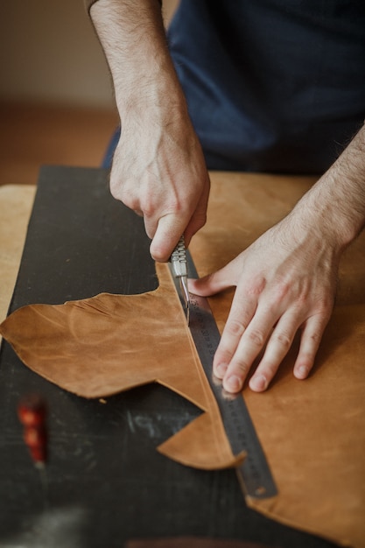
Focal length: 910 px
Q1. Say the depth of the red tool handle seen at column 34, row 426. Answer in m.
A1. 0.674

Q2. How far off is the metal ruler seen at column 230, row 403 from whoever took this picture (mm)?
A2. 826

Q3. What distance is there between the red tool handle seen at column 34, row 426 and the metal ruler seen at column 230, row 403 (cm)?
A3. 21.5

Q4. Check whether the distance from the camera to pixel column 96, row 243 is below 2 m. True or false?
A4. True

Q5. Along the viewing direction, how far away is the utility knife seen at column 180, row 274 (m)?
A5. 0.926

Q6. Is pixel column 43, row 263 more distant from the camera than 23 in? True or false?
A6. True

